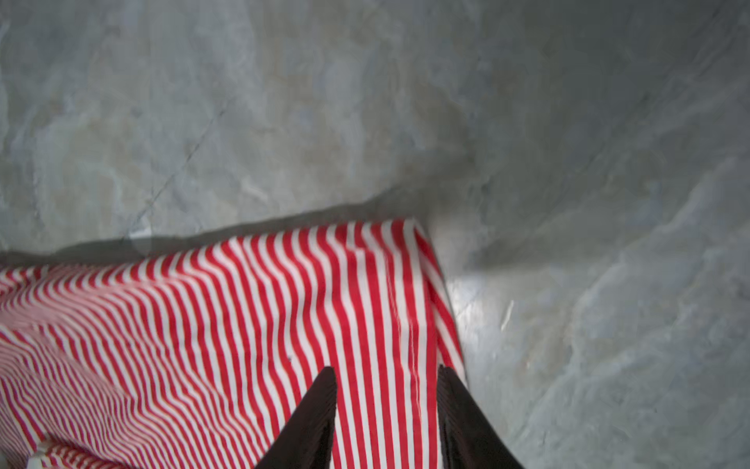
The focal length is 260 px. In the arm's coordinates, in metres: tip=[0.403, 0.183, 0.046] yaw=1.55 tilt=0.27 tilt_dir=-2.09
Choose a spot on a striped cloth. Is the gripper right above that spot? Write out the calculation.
Striped cloth: pixel (162, 358)
Going straight down, the gripper lands at: (398, 320)
Offset right in the picture ≈ -0.155 m
Offset up in the picture ≈ -0.052 m
Picture right, in the arm's axes = (cos(yaw), sin(yaw)) = (cos(1.55), sin(1.55)) = (0.021, 1.000)
Picture up, in the arm's axes = (-sin(yaw), cos(yaw)) = (-1.000, 0.021)
Move = offset right × picture right + offset up × picture up = -0.155 × (0.021, 1.000) + (-0.052) × (-1.000, 0.021) = (0.049, -0.156) m
Target = tip + move = (0.403, 0.183) + (0.049, -0.156) = (0.452, 0.027) m
Length of the move = √(0.049² + (-0.156)²) = 0.164 m
Lined up (within 0.02 m)? 0.164 ≥ 0.02, so no
